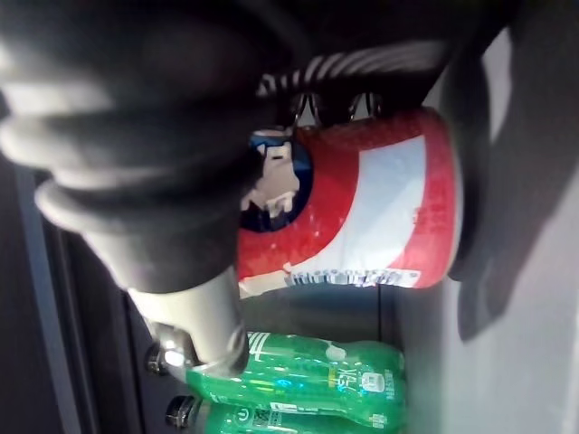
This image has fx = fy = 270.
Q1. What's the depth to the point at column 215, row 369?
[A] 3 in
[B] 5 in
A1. [A]

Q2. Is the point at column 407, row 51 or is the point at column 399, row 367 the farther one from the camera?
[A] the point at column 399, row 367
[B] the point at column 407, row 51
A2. [A]

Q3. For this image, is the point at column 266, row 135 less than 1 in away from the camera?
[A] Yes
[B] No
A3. [B]

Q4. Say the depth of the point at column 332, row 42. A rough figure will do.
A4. 3 in

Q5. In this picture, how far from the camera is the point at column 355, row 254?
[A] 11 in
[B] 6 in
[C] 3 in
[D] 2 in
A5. [C]

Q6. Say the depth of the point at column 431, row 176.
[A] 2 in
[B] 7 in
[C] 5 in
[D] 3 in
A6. [D]

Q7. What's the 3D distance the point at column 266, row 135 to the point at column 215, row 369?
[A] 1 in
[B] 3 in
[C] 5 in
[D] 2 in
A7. [B]

